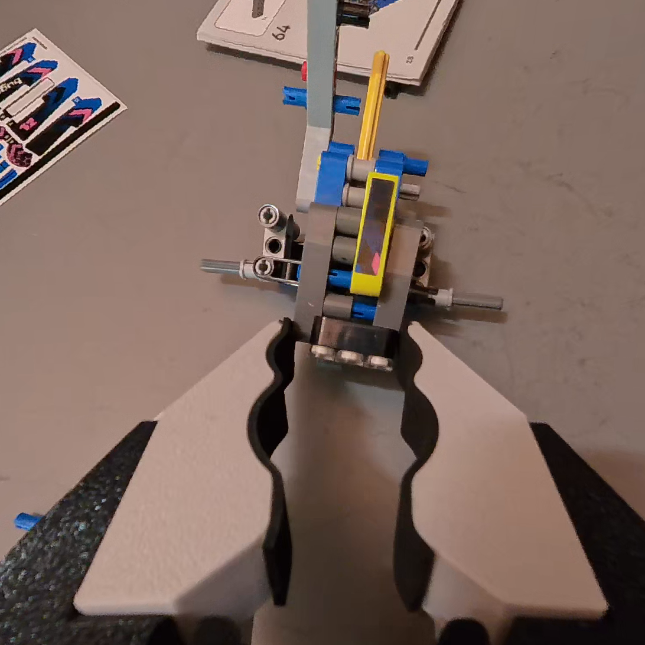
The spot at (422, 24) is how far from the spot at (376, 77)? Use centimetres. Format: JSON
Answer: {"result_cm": 8.9}
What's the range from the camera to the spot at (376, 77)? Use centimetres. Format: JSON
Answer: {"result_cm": 15.5}
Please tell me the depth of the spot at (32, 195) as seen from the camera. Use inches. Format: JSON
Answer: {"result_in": 8.4}
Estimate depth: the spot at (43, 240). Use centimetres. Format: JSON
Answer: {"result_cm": 20.3}
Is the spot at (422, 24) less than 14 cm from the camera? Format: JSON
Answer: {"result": false}
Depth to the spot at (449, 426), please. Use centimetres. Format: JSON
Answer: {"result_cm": 9.1}
